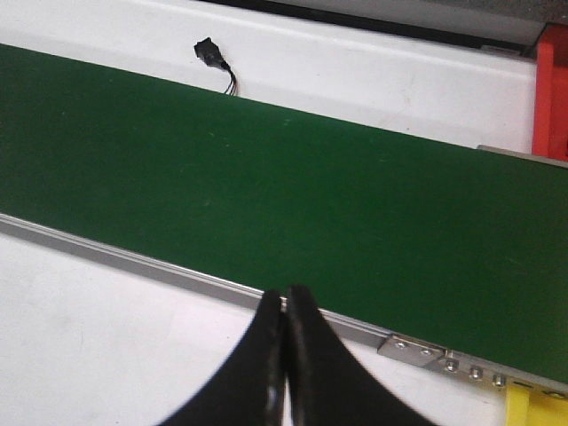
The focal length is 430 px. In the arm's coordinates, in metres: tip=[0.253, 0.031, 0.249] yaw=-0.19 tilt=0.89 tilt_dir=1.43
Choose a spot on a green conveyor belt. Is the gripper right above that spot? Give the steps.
Green conveyor belt: pixel (432, 241)
Spot straight below the gripper: (307, 395)
Gap right in the image ≈ 0.087 m
Gap up in the image ≈ 0.089 m
Image right, in the arm's axes = (cos(yaw), sin(yaw)) = (cos(-0.19), sin(-0.19)) = (0.982, -0.189)
Image up, in the arm's axes = (-sin(yaw), cos(yaw)) = (0.189, 0.982)
Move = gap right × image right + gap up × image up = 0.087 × (0.982, -0.189) + 0.089 × (0.189, 0.982) = (0.102, 0.071) m
Target = tip + move = (0.253, 0.031) + (0.102, 0.071) = (0.355, 0.102) m
Length of the move = √(0.102² + 0.071²) = 0.124 m
Lined up (within 0.02 m)? 0.124 ≥ 0.02, so no
